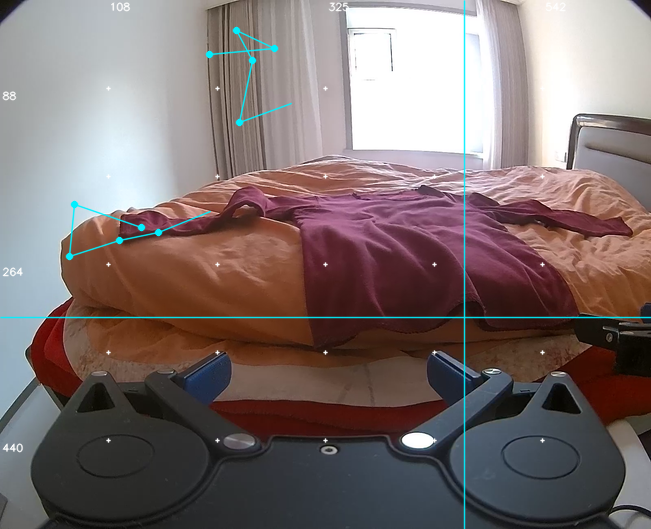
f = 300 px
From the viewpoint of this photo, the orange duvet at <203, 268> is 38.8 centimetres away.
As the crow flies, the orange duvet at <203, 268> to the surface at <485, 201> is 60.5 centimetres.
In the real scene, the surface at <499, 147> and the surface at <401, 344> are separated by 299.2 centimetres, point to point.
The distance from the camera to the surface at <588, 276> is 33.1 centimetres.
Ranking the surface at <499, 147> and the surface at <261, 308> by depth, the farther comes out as the surface at <499, 147>.
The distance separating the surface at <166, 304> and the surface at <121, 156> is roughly 184.9 centimetres.
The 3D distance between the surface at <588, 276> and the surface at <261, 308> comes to 46.5 centimetres.
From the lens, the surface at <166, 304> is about 38.3 centimetres away.
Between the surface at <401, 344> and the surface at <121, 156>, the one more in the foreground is the surface at <401, 344>.
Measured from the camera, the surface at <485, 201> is 62.9 centimetres away.
